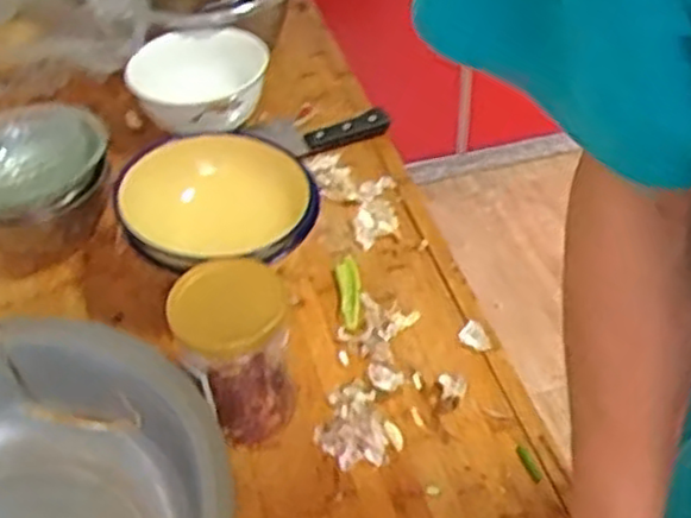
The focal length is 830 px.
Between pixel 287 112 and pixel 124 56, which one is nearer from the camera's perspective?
pixel 124 56

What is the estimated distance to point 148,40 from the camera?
0.88 meters

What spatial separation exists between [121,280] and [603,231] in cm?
47.1

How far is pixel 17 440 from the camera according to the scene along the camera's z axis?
623 mm

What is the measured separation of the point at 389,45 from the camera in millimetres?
1708

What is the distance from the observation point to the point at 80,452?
2.032 feet

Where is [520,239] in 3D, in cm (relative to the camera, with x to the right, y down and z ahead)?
(37.0, -4.2, 178.9)

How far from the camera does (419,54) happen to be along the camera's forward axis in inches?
69.11

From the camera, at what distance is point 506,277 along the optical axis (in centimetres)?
172.3

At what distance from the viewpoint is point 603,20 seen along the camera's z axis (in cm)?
30.8

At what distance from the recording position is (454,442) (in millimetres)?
641

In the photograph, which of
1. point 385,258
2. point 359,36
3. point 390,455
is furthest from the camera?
point 359,36

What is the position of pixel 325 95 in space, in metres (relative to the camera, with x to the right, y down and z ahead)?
(-0.023, -0.185, 0.946)

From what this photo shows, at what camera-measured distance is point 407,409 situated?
66.4 centimetres

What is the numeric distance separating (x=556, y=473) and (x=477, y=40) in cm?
36.2

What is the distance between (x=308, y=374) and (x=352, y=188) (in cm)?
22.5

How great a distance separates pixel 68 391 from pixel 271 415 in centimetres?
15.6

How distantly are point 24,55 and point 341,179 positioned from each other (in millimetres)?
392

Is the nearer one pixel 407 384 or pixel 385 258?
pixel 407 384

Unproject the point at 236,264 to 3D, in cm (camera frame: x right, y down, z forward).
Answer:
(-8.3, 0.4, 62.7)

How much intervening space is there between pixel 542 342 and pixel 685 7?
4.617 ft

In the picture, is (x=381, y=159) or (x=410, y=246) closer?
(x=410, y=246)

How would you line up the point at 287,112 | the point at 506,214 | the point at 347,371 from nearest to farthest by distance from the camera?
the point at 347,371
the point at 287,112
the point at 506,214
